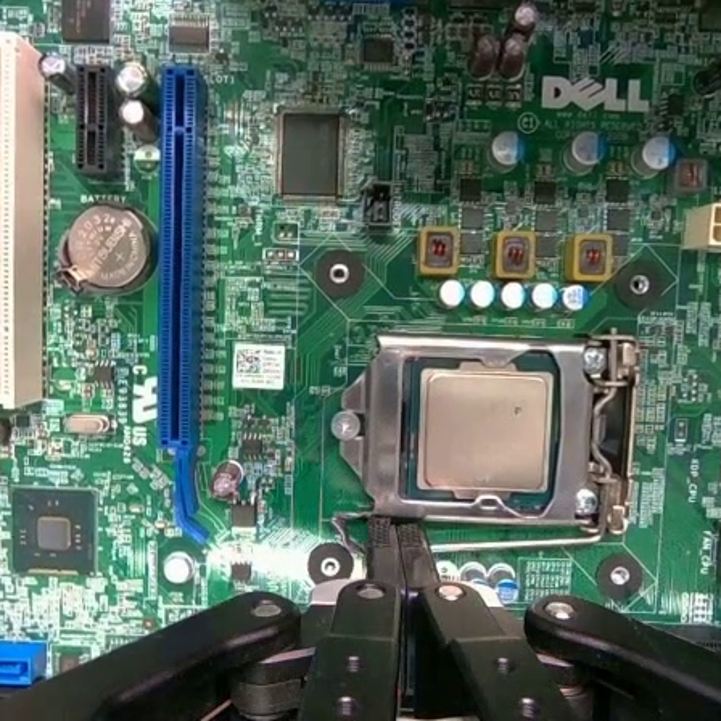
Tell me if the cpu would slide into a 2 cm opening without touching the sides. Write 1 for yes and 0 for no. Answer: 0
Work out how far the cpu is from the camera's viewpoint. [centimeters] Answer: 16 cm
